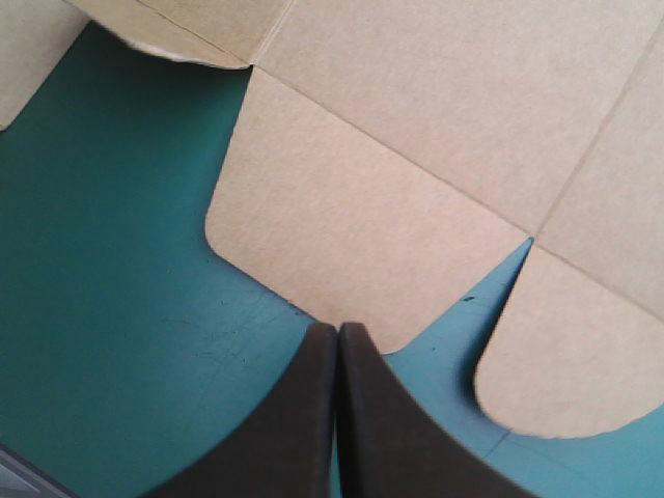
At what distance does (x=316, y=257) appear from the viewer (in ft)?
0.86

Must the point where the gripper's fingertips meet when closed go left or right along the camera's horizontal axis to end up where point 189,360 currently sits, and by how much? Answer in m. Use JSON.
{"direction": "left", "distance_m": 0.074}

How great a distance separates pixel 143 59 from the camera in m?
0.29

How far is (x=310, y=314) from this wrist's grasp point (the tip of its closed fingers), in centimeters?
14.5

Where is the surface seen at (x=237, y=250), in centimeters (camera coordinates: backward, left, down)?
(-26.9, 4.9, 1.3)

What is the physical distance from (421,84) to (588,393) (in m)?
0.18

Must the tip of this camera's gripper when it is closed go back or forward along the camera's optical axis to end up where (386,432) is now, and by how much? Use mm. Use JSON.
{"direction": "back", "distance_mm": 47}

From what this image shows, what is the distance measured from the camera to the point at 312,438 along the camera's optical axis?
7.3cm

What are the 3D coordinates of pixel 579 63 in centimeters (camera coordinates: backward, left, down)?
(-28.2, -13.5, -8.8)

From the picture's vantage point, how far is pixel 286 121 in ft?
0.91

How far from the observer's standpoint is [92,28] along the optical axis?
0.30 meters

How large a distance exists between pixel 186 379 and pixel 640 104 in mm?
280

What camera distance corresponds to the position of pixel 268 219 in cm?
26.9

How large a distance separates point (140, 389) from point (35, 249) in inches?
3.67

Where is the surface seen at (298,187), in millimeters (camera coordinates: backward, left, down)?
(-269, 17, -20)

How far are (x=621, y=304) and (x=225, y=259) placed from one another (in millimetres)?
203

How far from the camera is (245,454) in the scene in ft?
0.22

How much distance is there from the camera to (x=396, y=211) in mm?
267

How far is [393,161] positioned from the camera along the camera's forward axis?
0.887 feet

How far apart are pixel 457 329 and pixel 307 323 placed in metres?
0.08

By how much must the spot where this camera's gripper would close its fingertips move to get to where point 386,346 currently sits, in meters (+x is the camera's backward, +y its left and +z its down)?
(-0.140, -0.027, 0.030)
